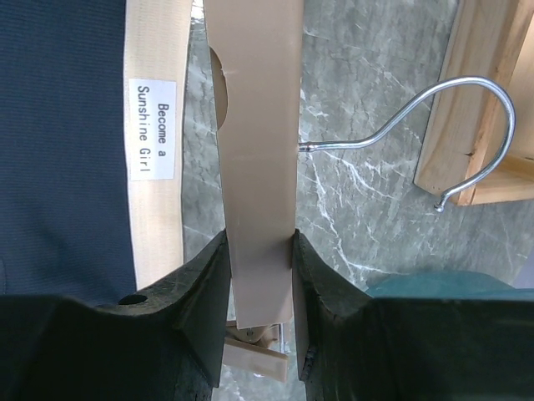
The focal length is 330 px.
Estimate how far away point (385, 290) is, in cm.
35.9
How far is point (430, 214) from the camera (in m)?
0.345
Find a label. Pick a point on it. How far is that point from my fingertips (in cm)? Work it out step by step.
Where the fingertips would meet: at (261, 239), depth: about 14.9 cm
Label: at (153, 98), depth: about 20.3 cm
Ahead = object depth - fingertip depth = 20.3 - 14.9 = 5.4 cm
Right of the fingertips: about -6.9 cm
Down from the fingertips: about -8.1 cm
Distance = sqrt(ahead^2 + right^2 + down^2) = sqrt(5.4^2 + (-6.9)^2 + (-8.1)^2) = 11.9 cm
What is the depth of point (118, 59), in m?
0.189
